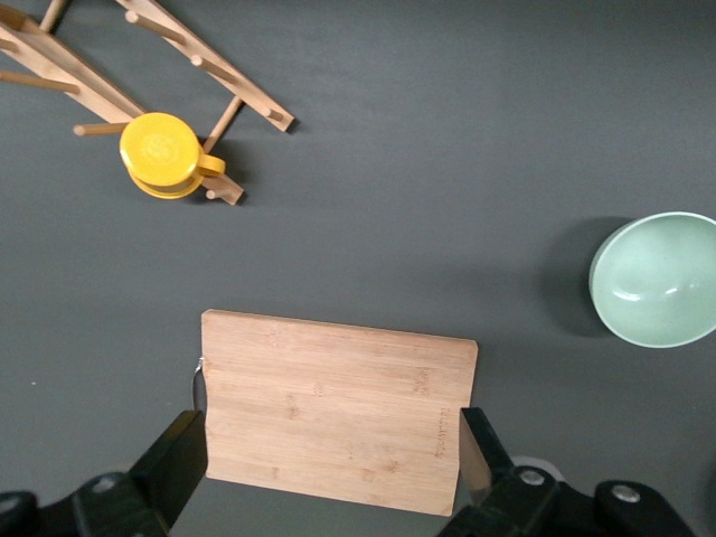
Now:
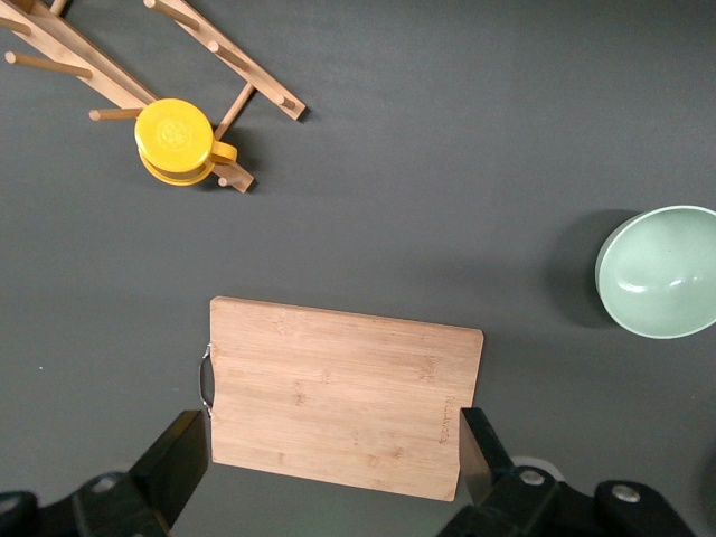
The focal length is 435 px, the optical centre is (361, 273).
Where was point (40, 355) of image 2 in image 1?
[33, 370]
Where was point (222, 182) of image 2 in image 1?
[210, 195]
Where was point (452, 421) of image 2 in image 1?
[448, 433]
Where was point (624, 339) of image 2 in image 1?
[621, 348]
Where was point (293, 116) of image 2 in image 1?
[281, 128]
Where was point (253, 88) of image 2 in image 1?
[241, 101]
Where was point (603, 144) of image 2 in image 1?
[594, 151]
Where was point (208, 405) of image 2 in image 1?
[201, 419]
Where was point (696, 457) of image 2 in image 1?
[699, 468]
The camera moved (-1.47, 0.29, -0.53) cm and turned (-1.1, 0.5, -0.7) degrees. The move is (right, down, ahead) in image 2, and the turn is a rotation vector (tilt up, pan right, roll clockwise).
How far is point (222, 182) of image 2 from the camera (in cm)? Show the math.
Match in image 1: (210, 195)
Lens distortion: small
Without the rotation = (210, 195) rotated by (1.1, -0.5, 0.7) degrees = (206, 184)
Disparity in x = 206 − 222 = -16 px
Pixels from centre = 206 − 361 = -155 px
Depth = (focal length × move right − pixels from centre × move ahead) / disparity = (435 × (-1.47) − (-155) × (-0.53)) / (-16) = (-639.45 − 82.15) / (-16) = -721.6 / (-16) = 45.1 cm
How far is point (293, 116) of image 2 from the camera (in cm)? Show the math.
Match in image 1: (281, 128)
Lens distortion: small
Without the rotation = (281, 128) rotated by (1.1, -0.5, 0.7) degrees = (278, 117)
Disparity in x = 278 − 293 = -15 px
Pixels from centre = 278 − 361 = -83 px
Depth = (focal length × move right − pixels from centre × move ahead) / disparity = (435 × (-1.47) − (-83) × (-0.53)) / (-15) = (-639.45 − 43.99) / (-15) = -683.44 / (-15) = 45.6 cm
